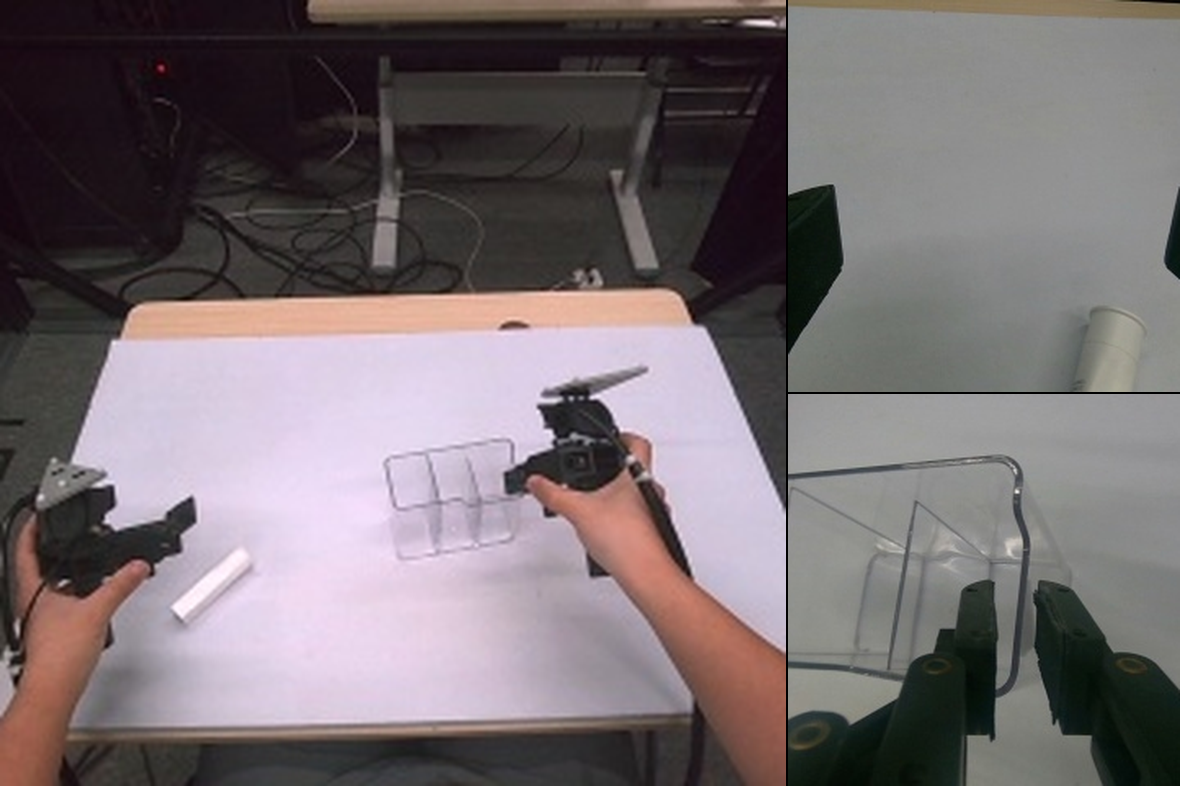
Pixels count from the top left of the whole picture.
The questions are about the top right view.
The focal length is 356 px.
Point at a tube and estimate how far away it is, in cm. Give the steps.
Position in the image: (1109, 347)
Edge pixels: (1082, 347), (1138, 359)
Size in pixels = √((1138 − 1082)² + (359 − 347)²) = 57 px
True size ≈ 2.4 cm
Depth = focal length × true size ÷ size in pixels = 356 × 2.4 ÷ 57 = 15.0 cm
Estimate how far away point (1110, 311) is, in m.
0.16
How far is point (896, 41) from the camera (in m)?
0.32
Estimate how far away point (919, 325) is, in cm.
17.0
